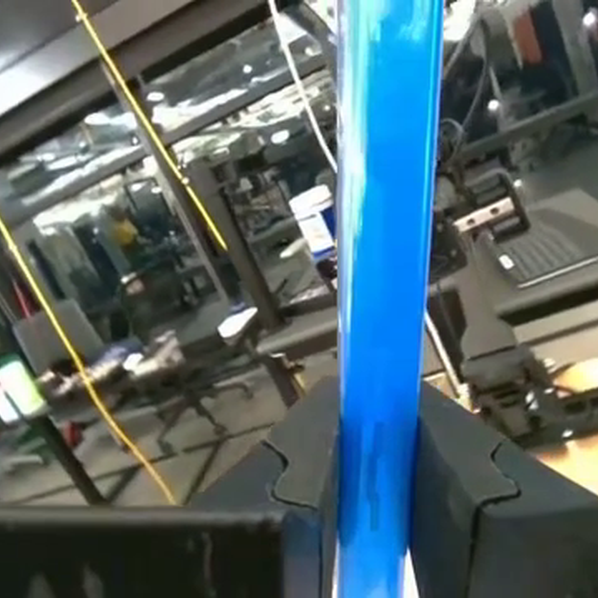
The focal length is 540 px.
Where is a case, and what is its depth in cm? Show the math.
Position in the image: (377, 268)
Edge pixels: (339, 298), (426, 299)
Size in pixels = sqrt((426 - 339)**2 + (299 - 298)**2) = 87 px
Physical size ~ 1.3 cm
Distance from the camera = focal length * physical size / size in pixels = 540 * 1.3 / 87 = 8.1 cm
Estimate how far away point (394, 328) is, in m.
0.079
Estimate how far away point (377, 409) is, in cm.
8.2
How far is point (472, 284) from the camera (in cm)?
75.8
